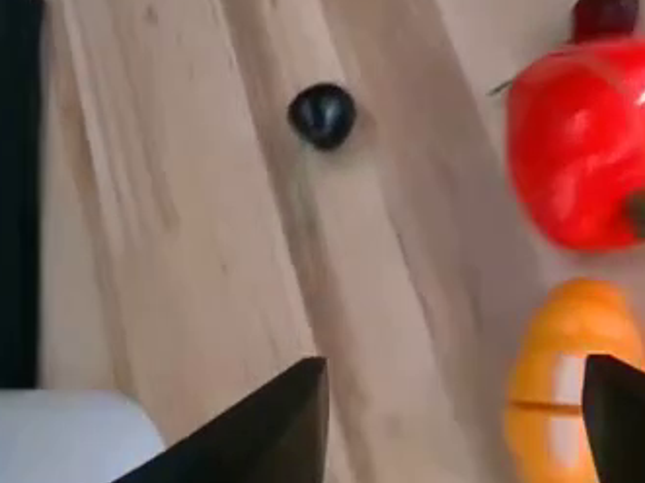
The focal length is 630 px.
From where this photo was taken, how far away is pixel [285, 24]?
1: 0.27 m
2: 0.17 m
1
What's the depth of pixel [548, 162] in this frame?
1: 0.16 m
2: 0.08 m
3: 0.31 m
1
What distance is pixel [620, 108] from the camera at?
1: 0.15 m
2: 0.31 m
1
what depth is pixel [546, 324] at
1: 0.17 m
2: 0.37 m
1
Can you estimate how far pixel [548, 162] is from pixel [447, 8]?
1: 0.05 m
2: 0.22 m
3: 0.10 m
3
